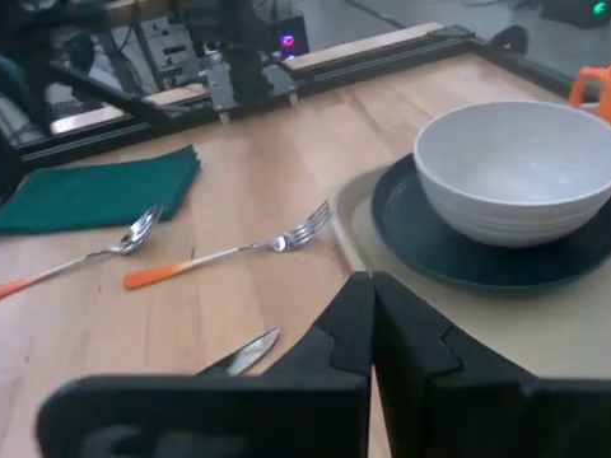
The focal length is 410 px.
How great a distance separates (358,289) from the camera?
3.59 inches

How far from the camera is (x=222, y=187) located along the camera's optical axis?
49.0 centimetres

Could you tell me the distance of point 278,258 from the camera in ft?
1.25

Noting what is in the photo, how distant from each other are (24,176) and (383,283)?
26.31 inches

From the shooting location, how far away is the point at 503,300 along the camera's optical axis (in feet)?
0.97

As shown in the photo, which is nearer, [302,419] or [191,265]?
[302,419]

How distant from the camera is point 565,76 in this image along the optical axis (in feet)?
1.67

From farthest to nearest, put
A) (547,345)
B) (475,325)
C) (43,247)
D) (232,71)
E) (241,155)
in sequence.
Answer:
(232,71) > (241,155) > (43,247) > (475,325) > (547,345)

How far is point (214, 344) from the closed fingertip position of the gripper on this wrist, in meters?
0.24

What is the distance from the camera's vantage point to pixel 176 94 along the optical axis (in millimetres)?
729

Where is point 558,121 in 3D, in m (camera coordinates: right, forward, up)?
(0.213, 0.331, 0.091)

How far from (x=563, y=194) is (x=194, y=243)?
1.117ft

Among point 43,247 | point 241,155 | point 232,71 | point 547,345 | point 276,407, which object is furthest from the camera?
point 232,71

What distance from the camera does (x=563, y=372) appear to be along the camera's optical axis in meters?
0.25

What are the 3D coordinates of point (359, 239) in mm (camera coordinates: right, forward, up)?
(50, 372, -10)

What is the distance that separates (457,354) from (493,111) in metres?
0.35

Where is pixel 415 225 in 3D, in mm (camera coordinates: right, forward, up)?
(97, 356, 3)

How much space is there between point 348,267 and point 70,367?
0.23 metres

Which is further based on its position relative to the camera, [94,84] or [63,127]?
[63,127]

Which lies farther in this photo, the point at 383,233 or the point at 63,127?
the point at 63,127

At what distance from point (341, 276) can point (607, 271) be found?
20.6 centimetres

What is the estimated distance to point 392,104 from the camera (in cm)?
57.2

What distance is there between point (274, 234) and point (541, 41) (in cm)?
319.6

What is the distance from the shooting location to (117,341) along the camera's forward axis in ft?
1.13

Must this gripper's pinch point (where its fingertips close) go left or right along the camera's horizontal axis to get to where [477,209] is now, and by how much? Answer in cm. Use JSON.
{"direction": "right", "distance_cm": 10.1}

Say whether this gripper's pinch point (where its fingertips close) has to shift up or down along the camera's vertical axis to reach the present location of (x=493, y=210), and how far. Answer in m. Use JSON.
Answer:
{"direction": "up", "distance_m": 0.030}

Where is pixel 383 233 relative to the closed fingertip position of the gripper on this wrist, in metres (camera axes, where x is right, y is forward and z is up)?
(0.047, 0.231, 0.014)
